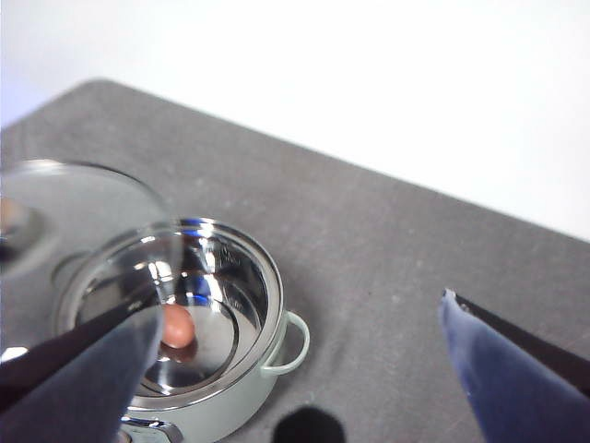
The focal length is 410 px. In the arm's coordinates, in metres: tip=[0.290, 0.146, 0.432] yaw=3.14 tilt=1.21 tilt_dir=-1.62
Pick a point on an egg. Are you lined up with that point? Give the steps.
Egg: at (177, 327)
Spot straight below the gripper: below the picture
Gap right in the picture ≈ -0.102 m
Gap up in the picture ≈ 0.185 m
Picture right, in the arm's axes = (cos(yaw), sin(yaw)) = (cos(3.14), sin(3.14)) = (-1.000, 0.002)
Picture up, in the arm's axes = (-sin(yaw), cos(yaw)) = (-0.002, -1.000)
Move = gap right · picture right + gap up · picture up = -0.102 · (-1.000, 0.002) + 0.185 · (-0.002, -1.000) = (0.102, -0.185) m
Target = tip + move = (0.290, 0.146) + (0.102, -0.185) = (0.392, -0.039) m
Distance to move = √(0.102² + (-0.185)²) = 0.211 m
Lined up (within 0.02 m)? 0.211 ≥ 0.02, so no
